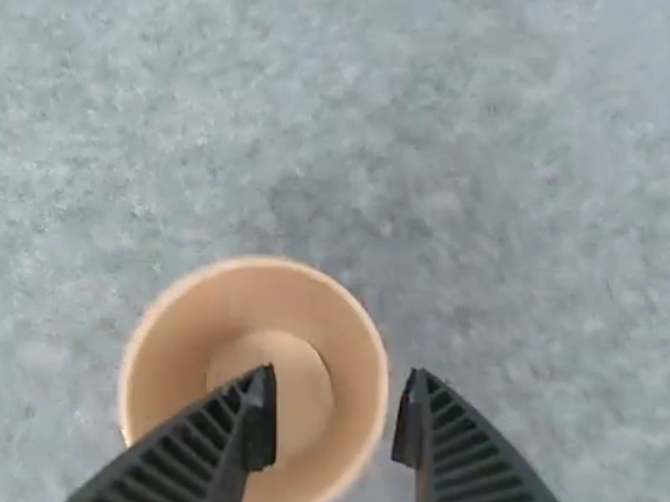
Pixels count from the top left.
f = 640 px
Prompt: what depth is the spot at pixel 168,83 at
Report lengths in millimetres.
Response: About 275 millimetres

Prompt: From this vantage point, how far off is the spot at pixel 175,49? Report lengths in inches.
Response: About 11 inches

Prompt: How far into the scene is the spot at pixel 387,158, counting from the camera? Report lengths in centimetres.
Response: About 27 centimetres

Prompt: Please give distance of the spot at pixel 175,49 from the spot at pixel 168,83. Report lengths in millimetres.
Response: About 16 millimetres

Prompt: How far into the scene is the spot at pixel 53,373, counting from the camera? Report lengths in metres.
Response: About 0.25 metres

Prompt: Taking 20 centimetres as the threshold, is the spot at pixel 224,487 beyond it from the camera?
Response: Nope

